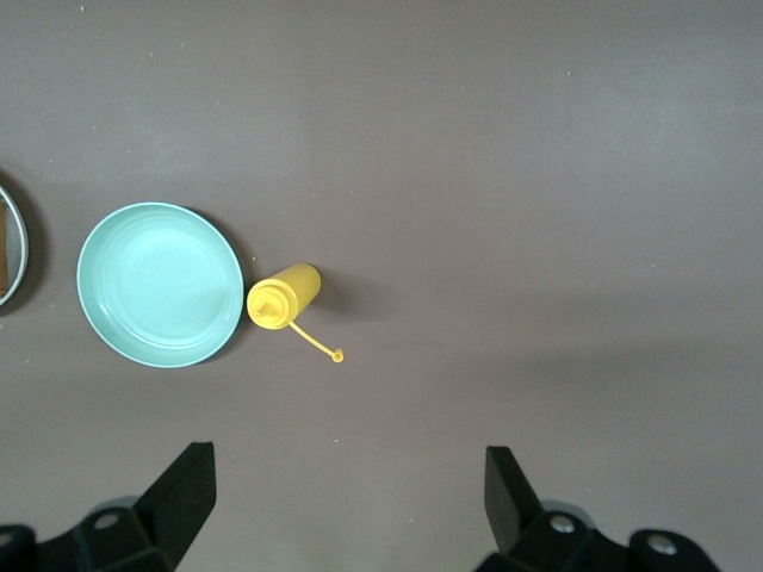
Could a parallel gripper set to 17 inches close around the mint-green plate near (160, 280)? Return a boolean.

true

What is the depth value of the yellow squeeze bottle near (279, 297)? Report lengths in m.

approx. 0.408 meters

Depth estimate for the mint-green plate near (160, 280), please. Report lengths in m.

approx. 0.558 meters

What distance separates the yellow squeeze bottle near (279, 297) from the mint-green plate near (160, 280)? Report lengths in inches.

approx. 9.2 inches

